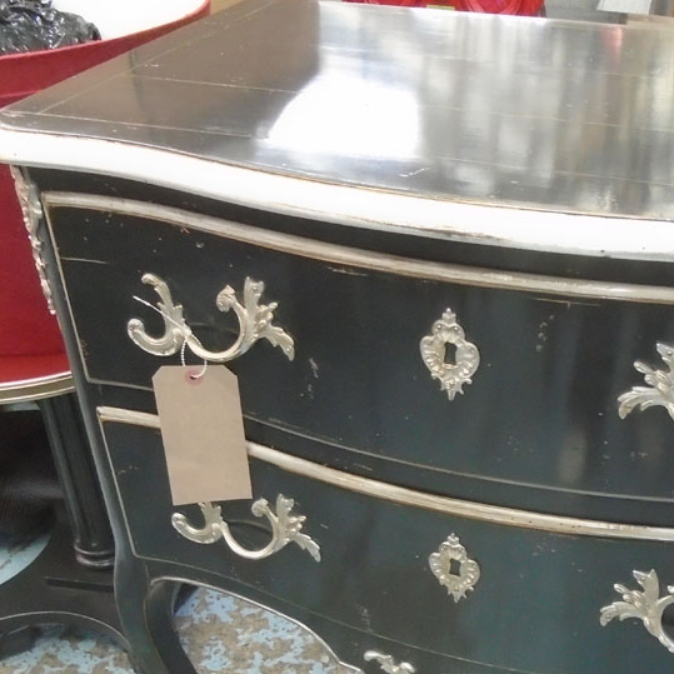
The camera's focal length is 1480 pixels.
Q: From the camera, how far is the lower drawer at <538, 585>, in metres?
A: From where the picture was taken, the lower drawer at <538, 585> is about 1.23 meters away.
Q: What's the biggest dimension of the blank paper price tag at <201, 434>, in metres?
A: The longest visible dimension of the blank paper price tag at <201, 434> is 0.12 meters.
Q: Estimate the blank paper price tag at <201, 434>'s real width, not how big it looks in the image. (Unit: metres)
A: The true width of the blank paper price tag at <201, 434> is 0.07 meters.
